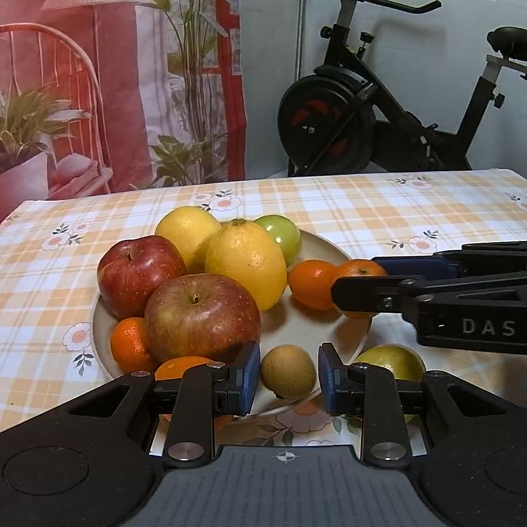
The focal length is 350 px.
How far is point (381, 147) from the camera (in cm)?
125.1
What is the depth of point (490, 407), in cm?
7.1
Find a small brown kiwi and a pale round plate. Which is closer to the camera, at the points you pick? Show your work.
Small brown kiwi: pixel (287, 371), depth ≈ 14.7 cm
Pale round plate: pixel (294, 325), depth ≈ 23.9 cm
Depths: 14.7 < 23.9
Closer: small brown kiwi
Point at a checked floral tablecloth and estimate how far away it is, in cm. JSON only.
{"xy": [454, 205], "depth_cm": 40.0}
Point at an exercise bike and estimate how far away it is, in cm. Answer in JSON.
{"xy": [386, 109], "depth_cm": 113.5}
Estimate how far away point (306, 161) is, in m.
1.474
